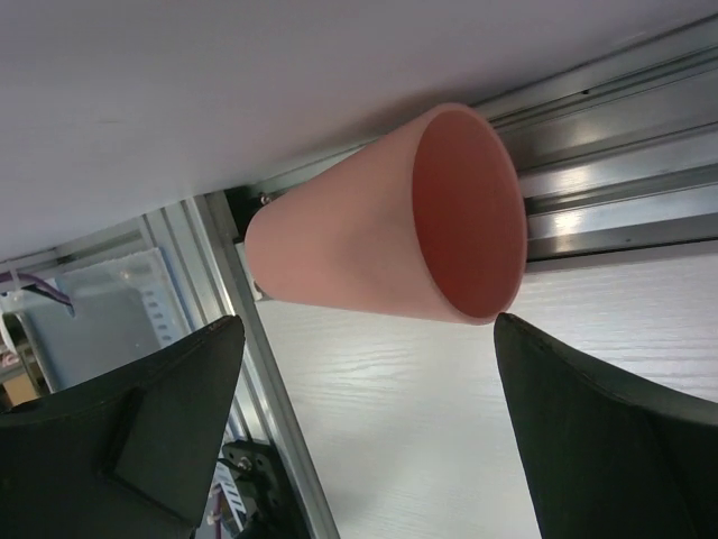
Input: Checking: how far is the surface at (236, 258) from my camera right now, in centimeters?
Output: The surface at (236, 258) sits about 33.1 centimeters away.
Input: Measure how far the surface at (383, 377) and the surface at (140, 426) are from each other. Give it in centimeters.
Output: Just about 19.8 centimeters.
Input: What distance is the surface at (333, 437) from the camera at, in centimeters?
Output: 31.8 centimeters or so.
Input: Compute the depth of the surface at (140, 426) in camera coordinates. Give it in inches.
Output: Close to 3.3 inches.
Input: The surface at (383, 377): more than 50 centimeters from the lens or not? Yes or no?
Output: No
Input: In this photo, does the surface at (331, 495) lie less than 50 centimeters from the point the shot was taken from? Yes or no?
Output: Yes
